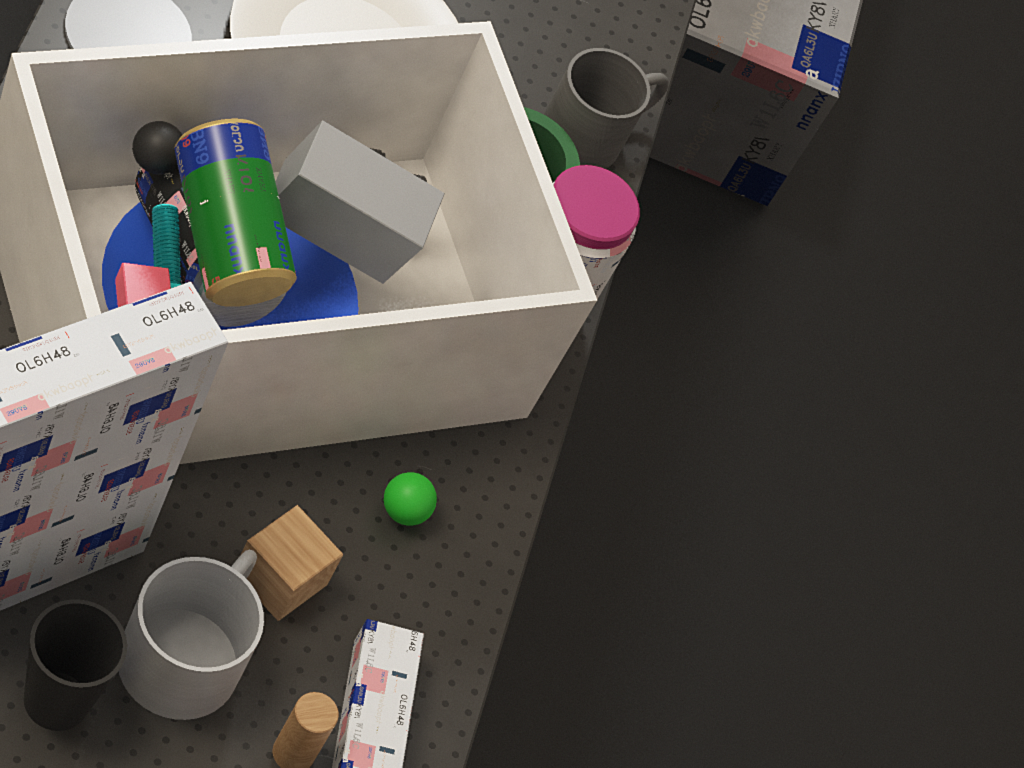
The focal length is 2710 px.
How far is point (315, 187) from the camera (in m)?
1.98
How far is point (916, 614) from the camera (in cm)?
292.7
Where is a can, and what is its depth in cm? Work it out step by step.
Location: (235, 212)
Endpoints: (216, 121), (254, 303)
Span in pixels = sqrt((254 - 216)^2 + (303 - 121)^2) = 186 px
Physical span ≈ 13.3 cm
Depth = focal length * physical span / span in pixels = 2710 * 13.3 / 186 = 193.8 cm
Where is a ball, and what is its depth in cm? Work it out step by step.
Location: (410, 498)
Endpoints: (384, 498), (436, 498)
Span in pixels = 436 - 384 = 52 px
Physical span ≈ 3.9 cm
Depth = focal length * physical span / span in pixels = 2710 * 3.9 / 52 = 203.2 cm
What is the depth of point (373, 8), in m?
2.30
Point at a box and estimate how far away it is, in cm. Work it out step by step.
Location: (355, 202)
Endpoints: (284, 161), (423, 244)
Span in pixels = sqrt((423 - 284)^2 + (244 - 161)^2) = 162 px
Physical span ≈ 12.5 cm
Depth = focal length * physical span / span in pixels = 2710 * 12.5 / 162 = 209.1 cm
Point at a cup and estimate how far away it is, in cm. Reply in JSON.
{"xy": [72, 656], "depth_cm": 187.5}
